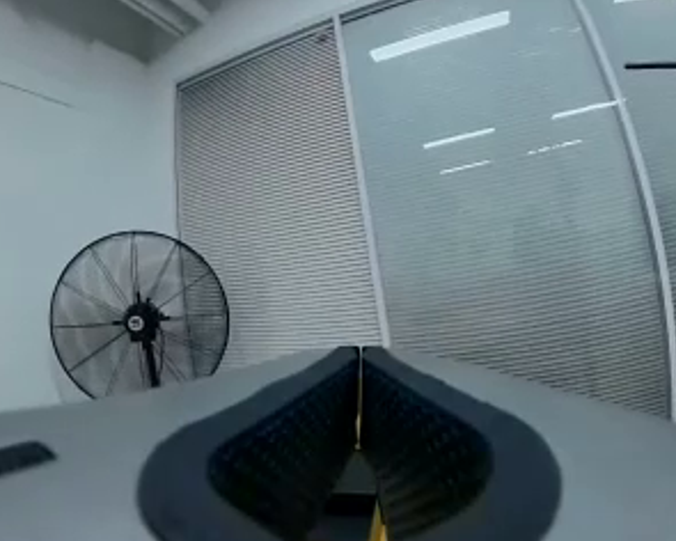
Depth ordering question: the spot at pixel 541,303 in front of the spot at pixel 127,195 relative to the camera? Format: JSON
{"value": true}
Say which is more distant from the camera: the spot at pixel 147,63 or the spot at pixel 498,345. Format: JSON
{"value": "spot at pixel 147,63"}
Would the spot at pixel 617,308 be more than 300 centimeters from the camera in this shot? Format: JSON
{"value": false}
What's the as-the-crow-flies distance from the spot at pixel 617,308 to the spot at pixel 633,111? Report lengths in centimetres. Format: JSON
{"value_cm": 76}
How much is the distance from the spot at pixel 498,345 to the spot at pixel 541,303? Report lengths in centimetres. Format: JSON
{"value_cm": 23}
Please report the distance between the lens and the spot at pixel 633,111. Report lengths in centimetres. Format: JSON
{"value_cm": 95}
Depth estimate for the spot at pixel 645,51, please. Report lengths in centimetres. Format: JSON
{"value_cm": 88}
